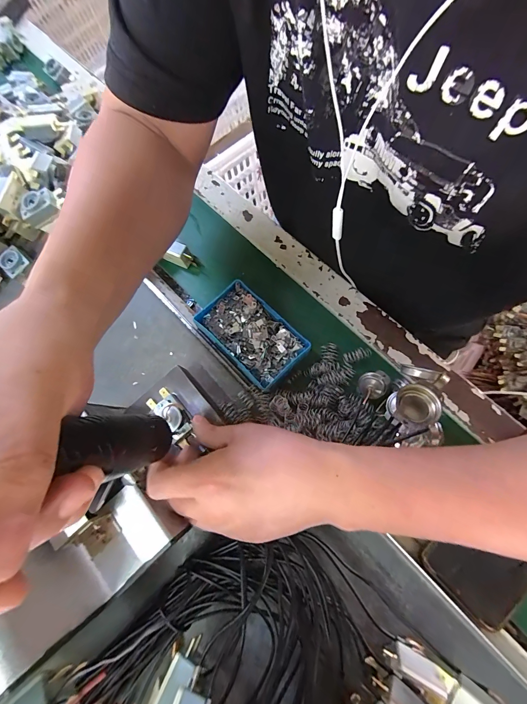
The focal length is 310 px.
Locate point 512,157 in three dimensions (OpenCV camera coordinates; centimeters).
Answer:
(13.8, -10.8, 17.3)

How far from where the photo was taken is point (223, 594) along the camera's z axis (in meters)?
0.256

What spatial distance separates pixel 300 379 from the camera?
13.10 inches

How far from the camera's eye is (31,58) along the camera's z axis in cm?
53.9

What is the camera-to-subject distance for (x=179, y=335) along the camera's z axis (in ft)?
1.097

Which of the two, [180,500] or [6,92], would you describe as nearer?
[180,500]

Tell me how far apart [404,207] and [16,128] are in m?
0.497

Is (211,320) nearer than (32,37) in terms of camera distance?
Yes

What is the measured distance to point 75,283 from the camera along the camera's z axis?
167 mm

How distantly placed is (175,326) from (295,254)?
165 millimetres

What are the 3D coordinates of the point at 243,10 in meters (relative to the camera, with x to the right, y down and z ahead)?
(-0.013, -0.222, 0.203)

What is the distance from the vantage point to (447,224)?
230 millimetres

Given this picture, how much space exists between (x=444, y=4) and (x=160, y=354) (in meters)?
0.313

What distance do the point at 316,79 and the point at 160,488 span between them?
0.975 ft

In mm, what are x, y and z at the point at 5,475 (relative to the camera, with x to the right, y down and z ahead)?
(-73, 35, 89)

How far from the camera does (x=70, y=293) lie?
16.2 centimetres

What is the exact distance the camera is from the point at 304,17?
0.183 m

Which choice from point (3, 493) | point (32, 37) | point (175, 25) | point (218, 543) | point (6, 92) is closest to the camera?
point (3, 493)

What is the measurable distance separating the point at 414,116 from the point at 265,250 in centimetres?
21.4

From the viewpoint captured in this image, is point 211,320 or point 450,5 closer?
point 450,5

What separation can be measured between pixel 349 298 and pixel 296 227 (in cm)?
10.5

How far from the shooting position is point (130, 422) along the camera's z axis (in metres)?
0.203

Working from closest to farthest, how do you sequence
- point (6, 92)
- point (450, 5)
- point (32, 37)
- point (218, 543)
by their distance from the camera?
point (450, 5)
point (218, 543)
point (6, 92)
point (32, 37)
